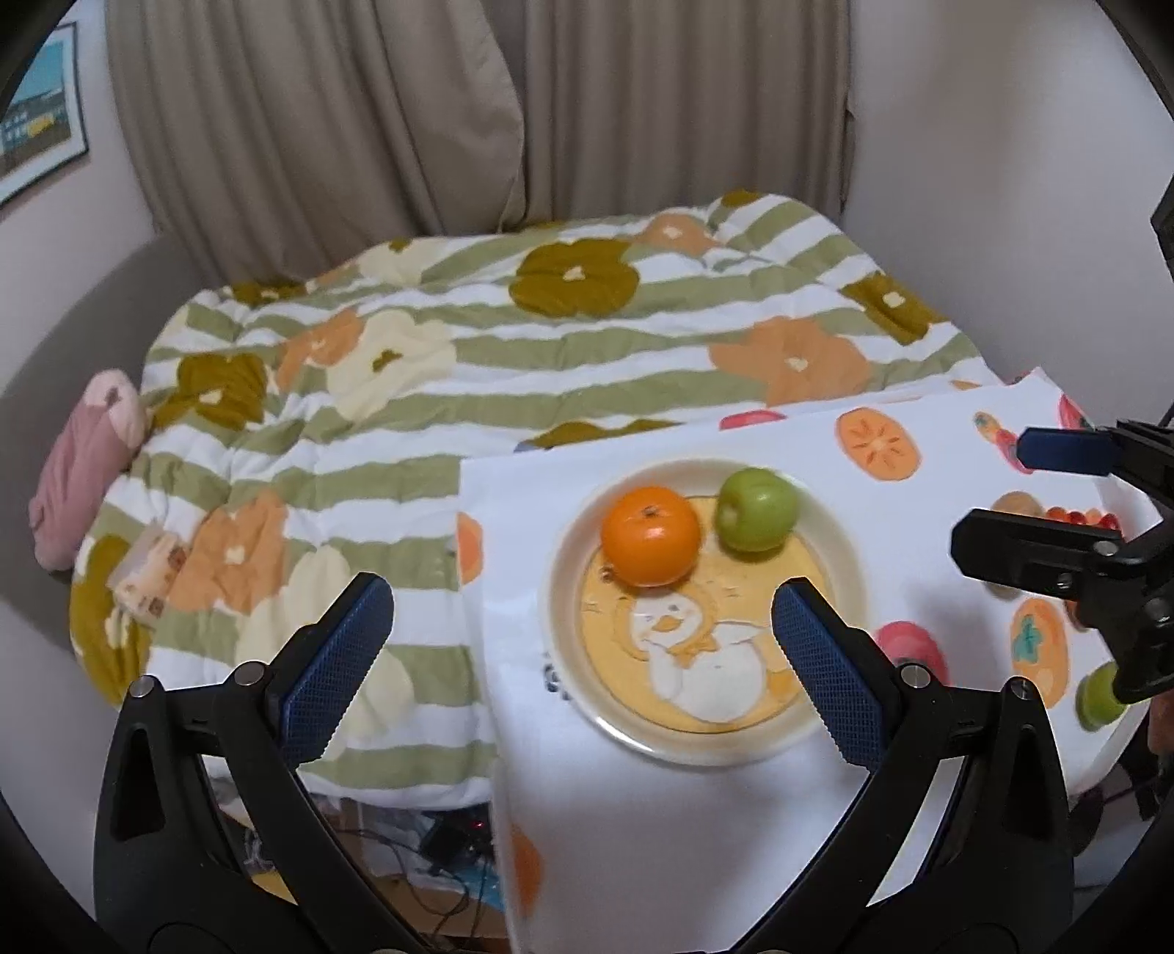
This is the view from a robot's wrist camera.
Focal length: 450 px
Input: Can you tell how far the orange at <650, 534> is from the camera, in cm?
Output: 24.4 cm
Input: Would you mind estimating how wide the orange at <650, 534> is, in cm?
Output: 5.8 cm
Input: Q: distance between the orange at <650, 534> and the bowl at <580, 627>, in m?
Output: 0.071 m
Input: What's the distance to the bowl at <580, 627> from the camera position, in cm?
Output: 25.3 cm
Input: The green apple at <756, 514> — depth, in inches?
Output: 9.9 in
